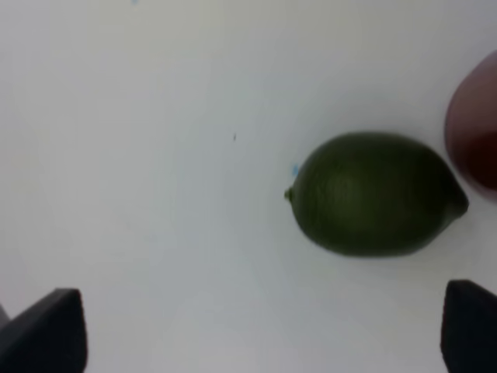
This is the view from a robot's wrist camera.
Lateral offset direction of the green round fruit relative to the TCP: left or right?
right

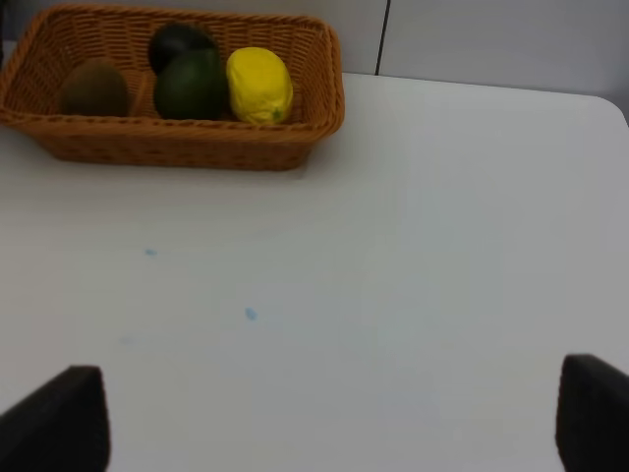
Lateral offset direction of the green round fruit located at <191, 88> relative to the TCP: left or right?
left

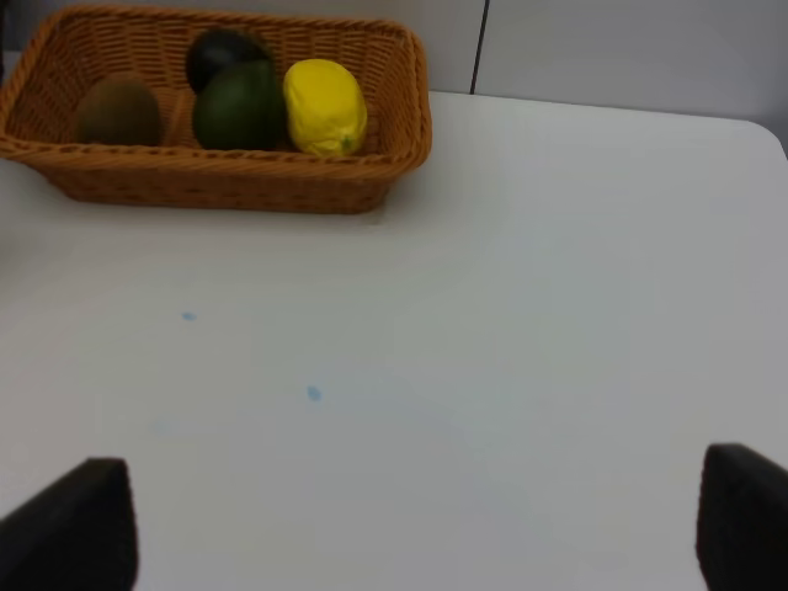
Lateral offset direction of the green round fruit located at <239, 113> relative to the TCP: left or right?
left

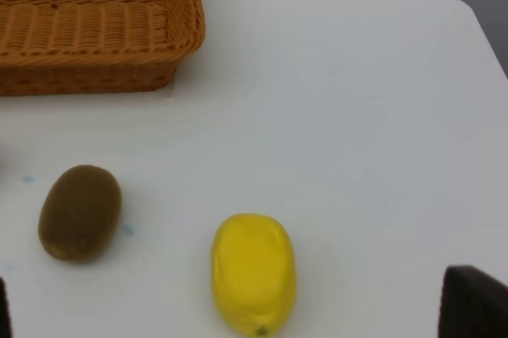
Lateral offset direction of the yellow lemon relative to the TCP: left or right?
right

